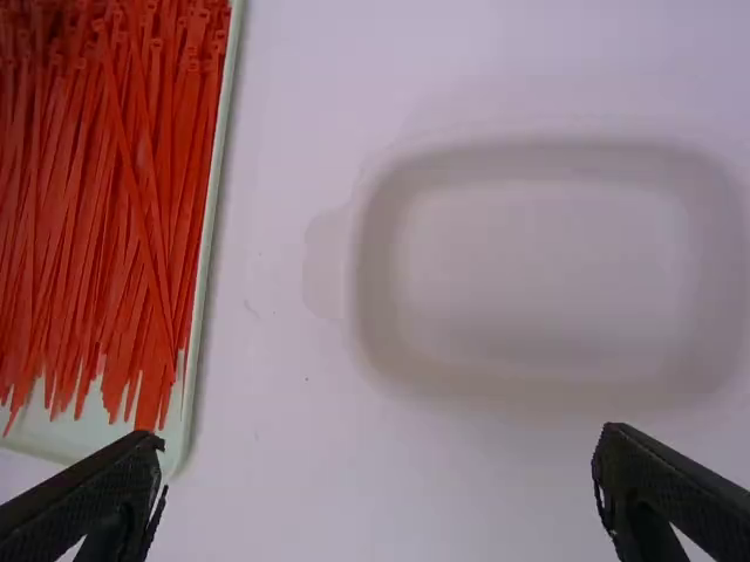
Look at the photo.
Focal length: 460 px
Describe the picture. A pale tray of red zip ties sits to the left of an empty white dish on a white surface, with dark gripper fingers at the bottom corners.
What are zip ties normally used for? They are used to fasten or bundle things together, such as cables.
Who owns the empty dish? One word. Unknown
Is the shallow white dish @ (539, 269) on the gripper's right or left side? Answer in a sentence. The lateral correction needed for the shallow white dish @ (539, 269) is to the right.
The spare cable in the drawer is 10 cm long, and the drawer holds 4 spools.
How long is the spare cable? 10 cm long
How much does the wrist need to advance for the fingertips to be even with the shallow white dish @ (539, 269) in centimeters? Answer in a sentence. The along-axis distance from the fingertips to the shallow white dish @ (539, 269) works out to 16.3 cm.
